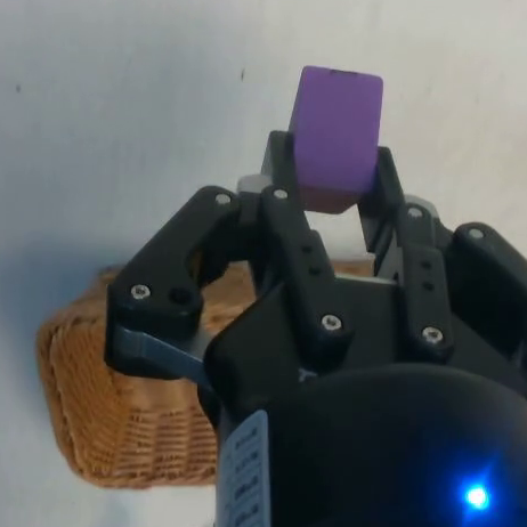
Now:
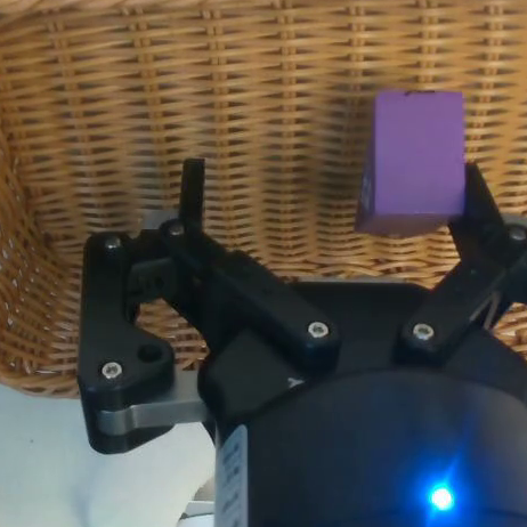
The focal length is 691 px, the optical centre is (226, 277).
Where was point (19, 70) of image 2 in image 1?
hidden
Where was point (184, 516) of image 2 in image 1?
out of view
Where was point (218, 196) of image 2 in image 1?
hidden
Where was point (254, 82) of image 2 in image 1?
hidden
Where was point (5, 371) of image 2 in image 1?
[91, 477]
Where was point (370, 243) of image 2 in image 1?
hidden
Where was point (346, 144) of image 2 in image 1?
hidden
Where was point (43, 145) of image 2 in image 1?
hidden
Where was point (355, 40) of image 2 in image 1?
hidden
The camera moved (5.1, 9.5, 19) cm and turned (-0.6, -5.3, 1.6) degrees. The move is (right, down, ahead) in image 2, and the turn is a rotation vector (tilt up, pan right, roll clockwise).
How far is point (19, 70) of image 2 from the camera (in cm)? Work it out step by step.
Match in image 1: hidden, so can't triangulate
Depth by eye ≈ 25.8 cm
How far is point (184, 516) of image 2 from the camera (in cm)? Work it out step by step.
Match in image 1: out of view, so can't triangulate
Depth by eye ≈ 46.5 cm
